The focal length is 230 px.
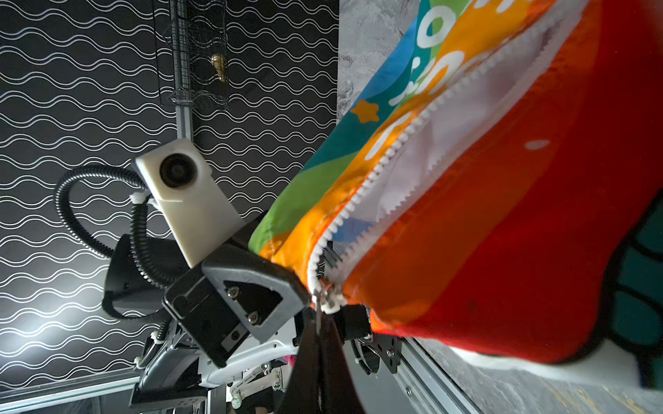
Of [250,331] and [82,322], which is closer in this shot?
[250,331]

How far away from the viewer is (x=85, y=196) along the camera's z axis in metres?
0.543

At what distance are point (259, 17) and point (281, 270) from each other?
70.8 centimetres

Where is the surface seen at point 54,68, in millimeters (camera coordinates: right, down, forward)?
(-572, -269, 499)

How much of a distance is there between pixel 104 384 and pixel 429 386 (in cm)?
77.7

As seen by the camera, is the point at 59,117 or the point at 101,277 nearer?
the point at 59,117

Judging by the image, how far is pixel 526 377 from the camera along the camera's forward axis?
20.2cm

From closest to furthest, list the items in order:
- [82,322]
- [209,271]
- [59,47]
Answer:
[209,271], [59,47], [82,322]

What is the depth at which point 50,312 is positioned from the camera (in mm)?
552

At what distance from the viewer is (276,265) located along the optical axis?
0.115m

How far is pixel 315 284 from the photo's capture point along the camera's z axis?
0.098 meters

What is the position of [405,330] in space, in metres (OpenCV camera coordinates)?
(0.034, 0.047, 0.090)

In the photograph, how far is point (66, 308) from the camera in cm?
56.0

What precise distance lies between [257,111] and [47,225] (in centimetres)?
54.3

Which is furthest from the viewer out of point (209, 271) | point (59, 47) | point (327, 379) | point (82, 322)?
point (82, 322)

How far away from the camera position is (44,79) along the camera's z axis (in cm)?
49.6

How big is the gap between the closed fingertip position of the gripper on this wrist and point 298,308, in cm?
2.1

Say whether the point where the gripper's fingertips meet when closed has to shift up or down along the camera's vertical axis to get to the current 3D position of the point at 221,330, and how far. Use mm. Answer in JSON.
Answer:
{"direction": "down", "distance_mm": 32}

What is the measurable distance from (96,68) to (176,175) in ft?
1.992

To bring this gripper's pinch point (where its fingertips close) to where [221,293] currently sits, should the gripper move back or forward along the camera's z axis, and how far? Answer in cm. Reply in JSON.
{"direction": "forward", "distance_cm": 5.1}

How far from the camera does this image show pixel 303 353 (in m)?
0.074

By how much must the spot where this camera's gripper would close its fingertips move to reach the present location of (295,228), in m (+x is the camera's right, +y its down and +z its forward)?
(-0.011, -0.038, 0.021)

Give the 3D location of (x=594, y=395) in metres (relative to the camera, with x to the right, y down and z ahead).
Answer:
(0.193, 0.127, 0.162)

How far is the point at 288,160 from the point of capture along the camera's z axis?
678mm

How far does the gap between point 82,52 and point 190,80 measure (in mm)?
215

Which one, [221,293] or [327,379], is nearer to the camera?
[327,379]

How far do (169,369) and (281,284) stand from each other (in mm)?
393
